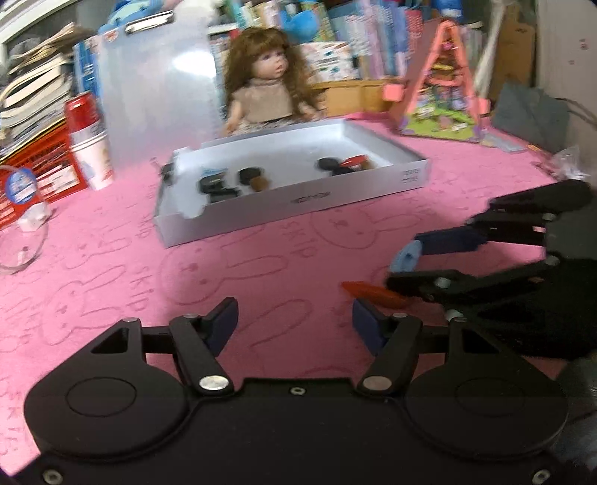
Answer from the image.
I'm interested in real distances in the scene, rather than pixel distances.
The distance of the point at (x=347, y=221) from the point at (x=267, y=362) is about 16 cm.
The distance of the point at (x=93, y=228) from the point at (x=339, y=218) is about 31 cm.
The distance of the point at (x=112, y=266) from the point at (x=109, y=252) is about 3 cm.
